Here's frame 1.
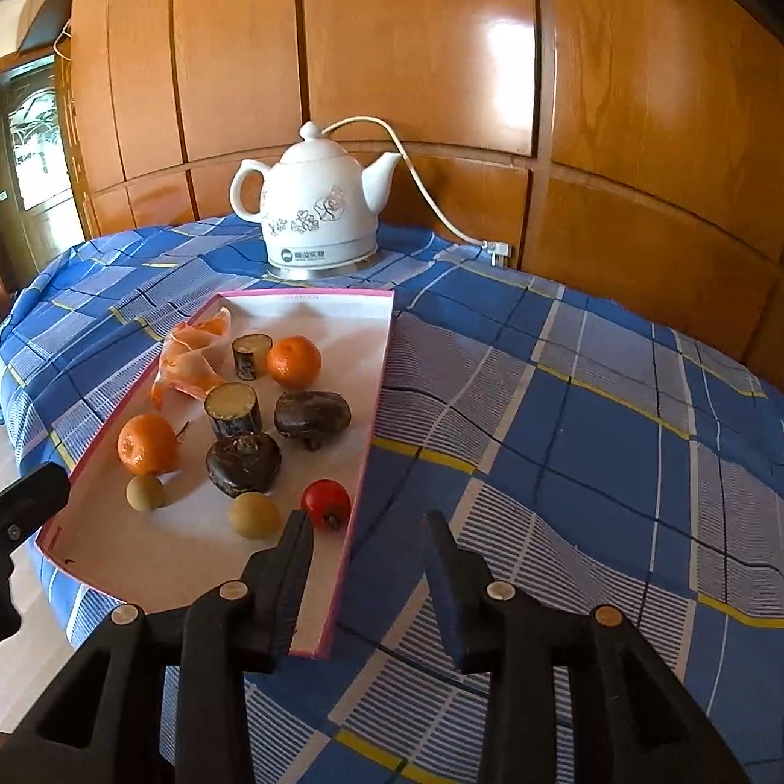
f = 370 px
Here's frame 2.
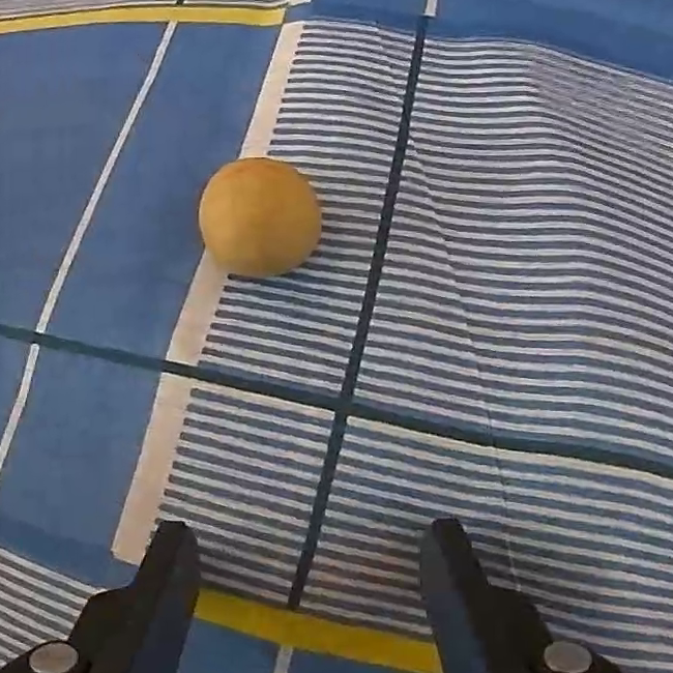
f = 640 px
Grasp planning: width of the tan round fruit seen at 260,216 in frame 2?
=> Roughly 2.7 cm.
